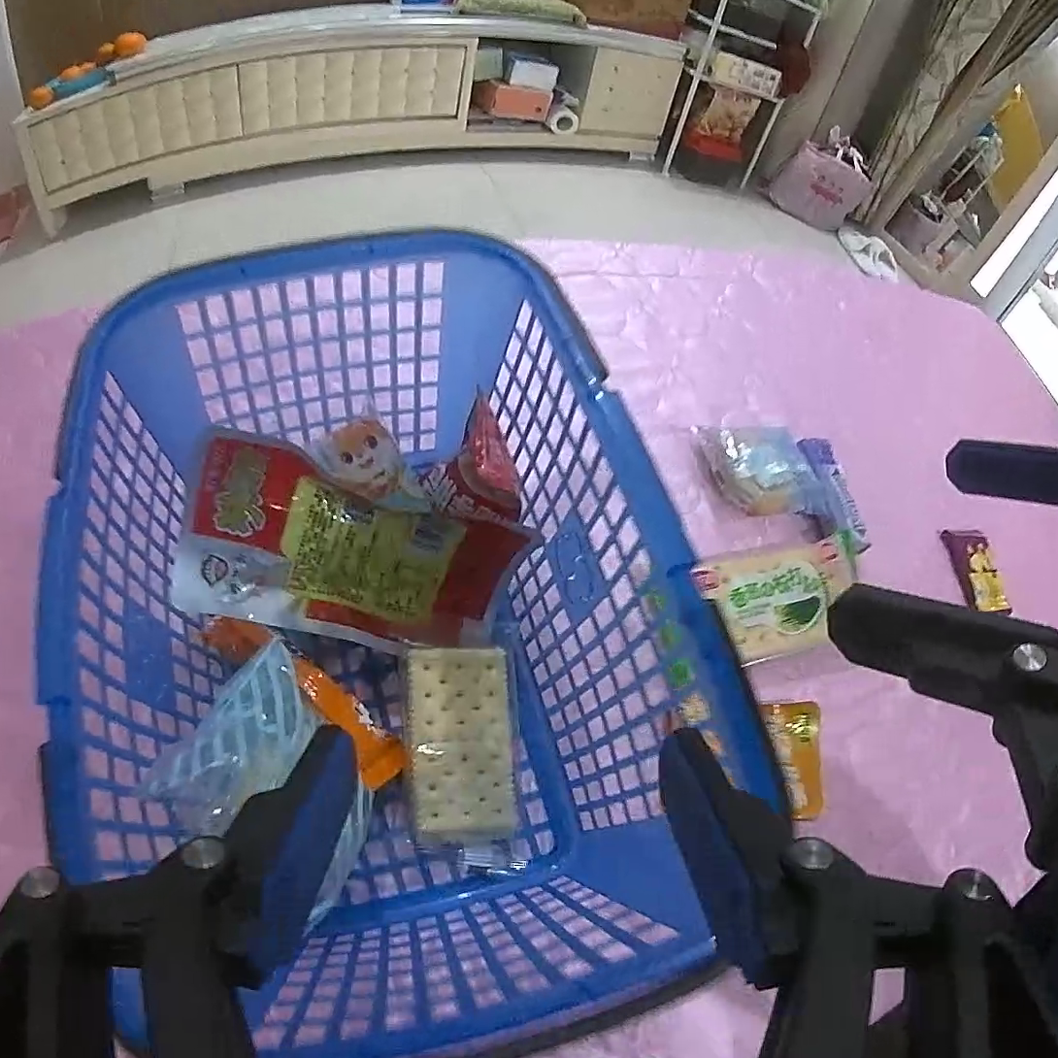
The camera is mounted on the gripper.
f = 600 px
Am I right that the cracker pack is wider than 2 cm? Reply YES or NO.

YES

Of the two, the dark purple bar and the blue basket, which one is farther back? Reply in plain English.

Given the dark purple bar and the blue basket, the farther one from the lens is the dark purple bar.

Which is further into the scene, the long cream cabinet or the cracker pack? Reply in plain English.

Between the long cream cabinet and the cracker pack, the more distant from the lens is the long cream cabinet.

